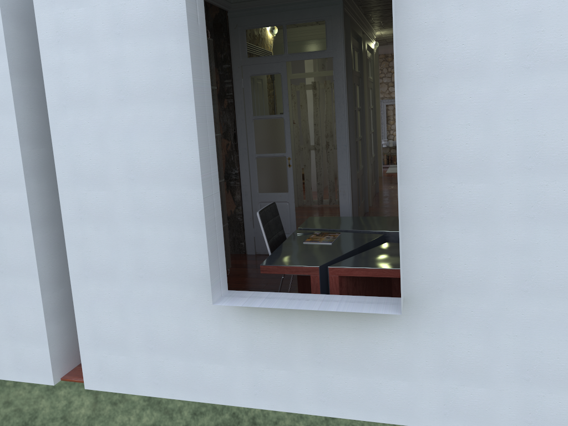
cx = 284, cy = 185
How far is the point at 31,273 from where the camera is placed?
3.08 metres

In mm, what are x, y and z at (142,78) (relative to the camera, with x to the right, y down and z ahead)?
(-764, -579, 2658)

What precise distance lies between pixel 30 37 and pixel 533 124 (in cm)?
289

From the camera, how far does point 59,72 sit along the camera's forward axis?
2.80 metres

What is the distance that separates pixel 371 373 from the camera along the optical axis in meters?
2.57

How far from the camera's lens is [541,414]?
2.36m

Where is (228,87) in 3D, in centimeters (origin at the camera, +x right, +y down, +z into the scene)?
(-63, -112, 558)

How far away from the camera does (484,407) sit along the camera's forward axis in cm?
243

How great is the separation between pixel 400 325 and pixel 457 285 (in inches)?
13.9

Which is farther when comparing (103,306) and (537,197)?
(103,306)

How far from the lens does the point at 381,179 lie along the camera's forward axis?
11.1 meters

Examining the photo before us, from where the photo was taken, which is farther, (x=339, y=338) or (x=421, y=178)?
(x=339, y=338)

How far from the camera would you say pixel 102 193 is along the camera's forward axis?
112 inches

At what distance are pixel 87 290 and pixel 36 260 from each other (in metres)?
0.39

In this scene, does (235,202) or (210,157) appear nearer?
(210,157)

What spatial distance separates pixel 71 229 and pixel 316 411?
1.77 metres

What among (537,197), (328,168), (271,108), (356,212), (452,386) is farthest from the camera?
(328,168)

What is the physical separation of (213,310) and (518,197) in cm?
169

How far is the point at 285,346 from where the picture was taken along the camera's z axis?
8.79 ft

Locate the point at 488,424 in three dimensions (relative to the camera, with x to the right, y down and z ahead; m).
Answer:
(1.02, 1.18, 2.44)

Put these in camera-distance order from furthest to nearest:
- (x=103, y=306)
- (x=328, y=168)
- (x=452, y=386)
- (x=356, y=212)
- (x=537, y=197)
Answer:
1. (x=328, y=168)
2. (x=356, y=212)
3. (x=103, y=306)
4. (x=452, y=386)
5. (x=537, y=197)

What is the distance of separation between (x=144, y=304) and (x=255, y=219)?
114 inches

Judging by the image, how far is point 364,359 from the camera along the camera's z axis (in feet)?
8.42
